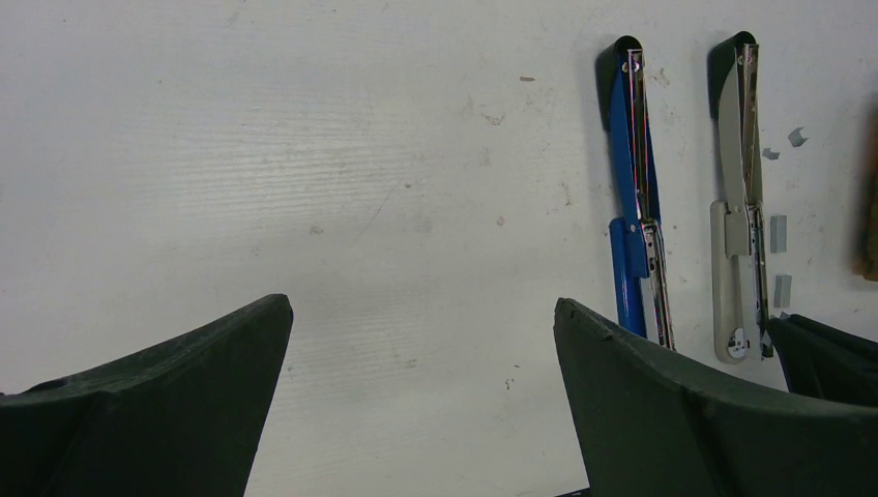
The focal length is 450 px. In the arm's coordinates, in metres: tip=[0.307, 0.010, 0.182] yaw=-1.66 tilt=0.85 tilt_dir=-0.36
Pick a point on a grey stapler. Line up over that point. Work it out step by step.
Grey stapler: pixel (742, 198)
Where the gripper would land: (359, 259)
Offset right in the image ≈ 0.321 m
Offset up in the image ≈ 0.050 m
Image right, in the arm's axes = (cos(yaw), sin(yaw)) = (cos(-1.66), sin(-1.66)) = (-0.089, -0.996)
Image up, in the arm's axes = (-sin(yaw), cos(yaw)) = (0.996, -0.089)
Move = offset right × image right + offset up × image up = 0.321 × (-0.089, -0.996) + 0.050 × (0.996, -0.089) = (0.021, -0.324) m
Goal = tip + move = (0.307, 0.010) + (0.021, -0.324) = (0.328, -0.314) m
Length of the move = √(0.021² + (-0.324)²) = 0.325 m
Lined up before the move (within 0.02 m)? 0.325 ≥ 0.02, so no
